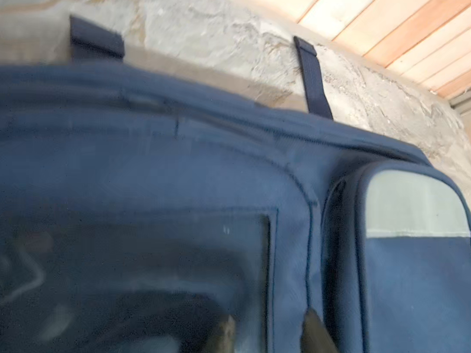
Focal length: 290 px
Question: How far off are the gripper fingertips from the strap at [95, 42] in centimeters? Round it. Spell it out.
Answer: fifteen centimetres

